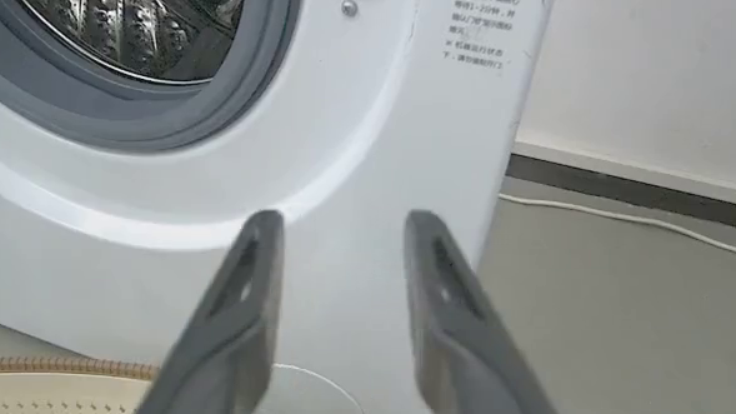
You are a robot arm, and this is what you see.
Input: How far are the spot at pixel x=720, y=353 and the spot at pixel x=400, y=24 from each other? (Unit: cm) No need to be exact. Digits only.
Output: 66
Input: Find the depth of the spot at pixel x=720, y=353. (Unit: cm) No need to be exact. Digits only.
Output: 76
Input: Can you tell if the spot at pixel x=624, y=273 is more than 190 cm away from the camera? Answer yes or no.
Output: no
Input: I want the one farther from the camera, the spot at pixel x=576, y=284 or the spot at pixel x=400, y=24.
Output: spot at pixel x=576, y=284
Input: Does the gap between the lens and the spot at pixel x=530, y=315 exceed 38 cm? Answer yes or no.
Output: yes
Input: How far is the spot at pixel x=721, y=348 to the spot at pixel x=624, y=273? (Unit: cm) No need to be exact. Digits only.
Output: 15
